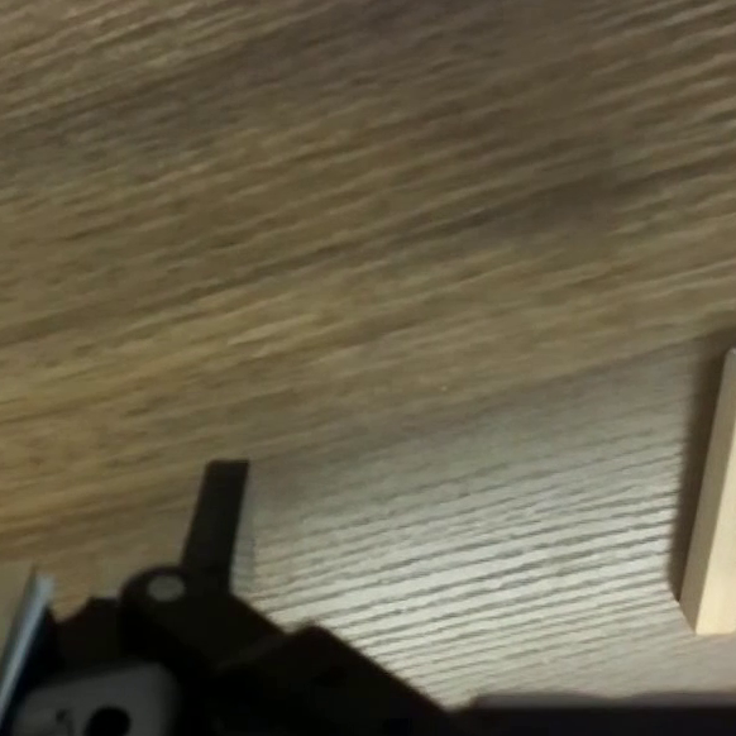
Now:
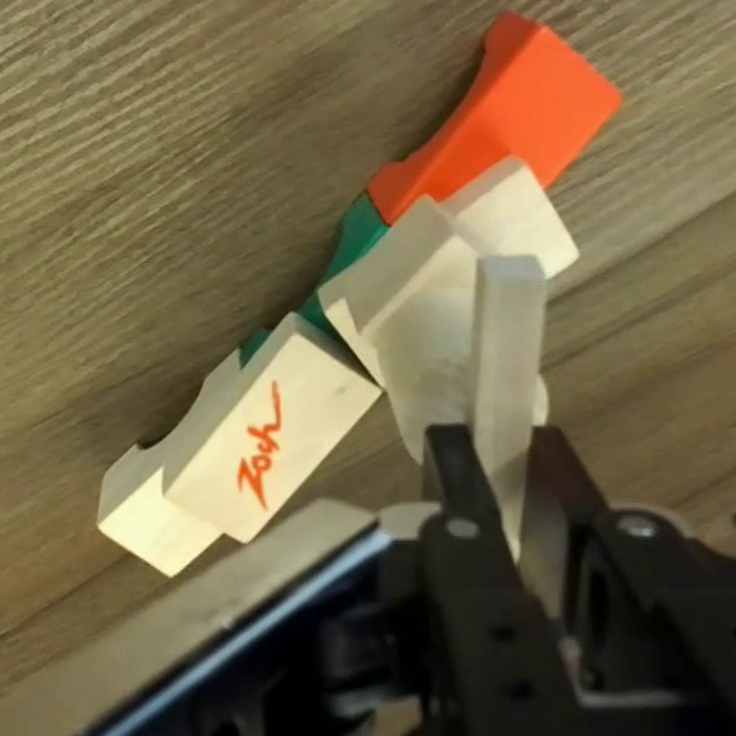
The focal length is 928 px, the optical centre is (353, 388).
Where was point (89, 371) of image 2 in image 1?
hidden
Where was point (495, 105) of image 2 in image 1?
out of view
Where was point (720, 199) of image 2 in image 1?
out of view
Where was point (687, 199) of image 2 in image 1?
out of view
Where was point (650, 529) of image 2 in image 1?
on the gripper
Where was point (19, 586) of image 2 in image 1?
out of view
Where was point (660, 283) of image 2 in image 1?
out of view
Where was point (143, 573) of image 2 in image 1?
out of view
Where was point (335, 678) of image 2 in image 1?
on the gripper
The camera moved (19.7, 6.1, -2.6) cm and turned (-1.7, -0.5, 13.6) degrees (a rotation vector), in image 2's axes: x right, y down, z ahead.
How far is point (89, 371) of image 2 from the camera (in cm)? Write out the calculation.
In image 1: hidden, so can't triangulate
Estimated depth ≈ 27.4 cm
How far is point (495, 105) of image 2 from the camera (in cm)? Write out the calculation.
In image 1: out of view, so can't triangulate
Estimated depth ≈ 22.1 cm
